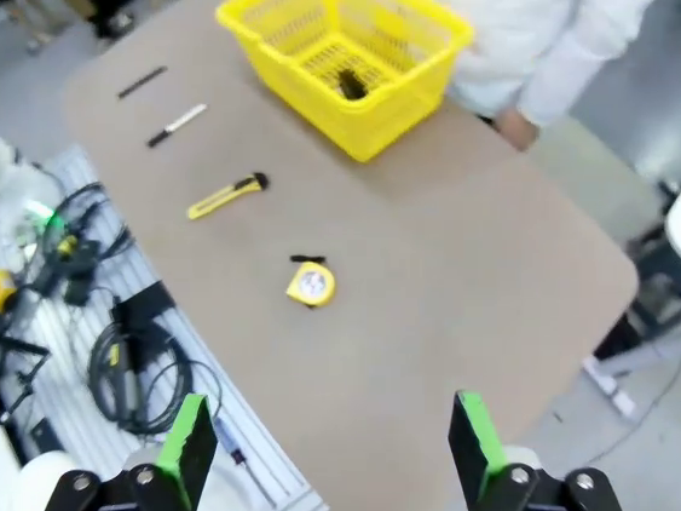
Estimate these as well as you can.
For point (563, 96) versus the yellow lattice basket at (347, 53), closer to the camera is point (563, 96).
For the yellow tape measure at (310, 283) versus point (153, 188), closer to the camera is the yellow tape measure at (310, 283).
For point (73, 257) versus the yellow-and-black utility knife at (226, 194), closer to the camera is the yellow-and-black utility knife at (226, 194).
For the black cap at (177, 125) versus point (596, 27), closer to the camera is point (596, 27).
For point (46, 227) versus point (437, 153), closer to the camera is point (437, 153).
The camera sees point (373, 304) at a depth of 25 inches.
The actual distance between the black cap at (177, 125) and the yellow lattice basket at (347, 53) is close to 14 inches.
